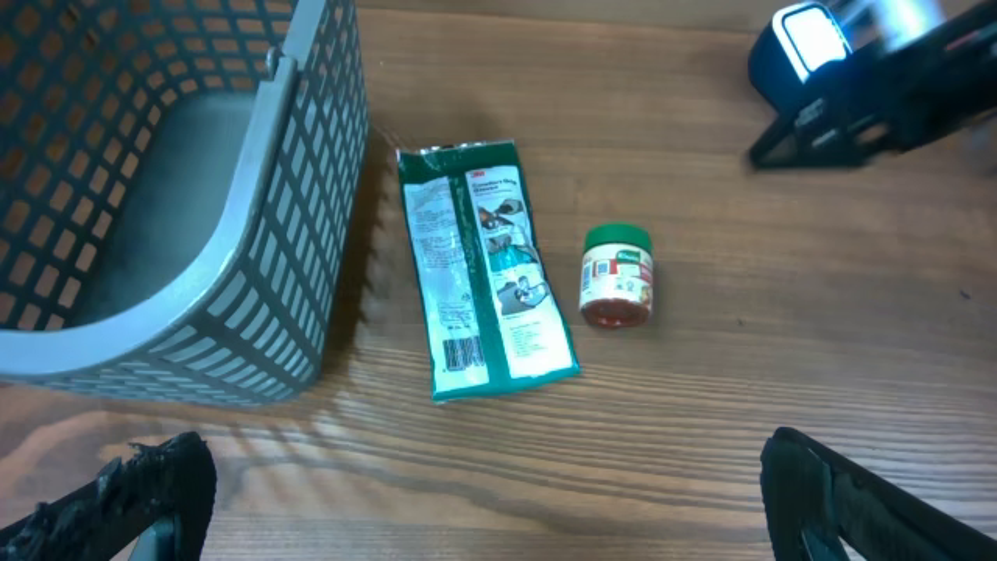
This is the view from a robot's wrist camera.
Question: Would nudging the barcode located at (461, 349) rightward in the camera's view give it more room from the jar?
Answer: No.

Question: Suppose a coordinate system puts the jar at a lower x than the barcode. Toward which image side, left or right, does x increase?
Answer: Left.

Question: Looking from the bottom of the picture upward, is the jar seen later than the barcode?
Answer: Yes.

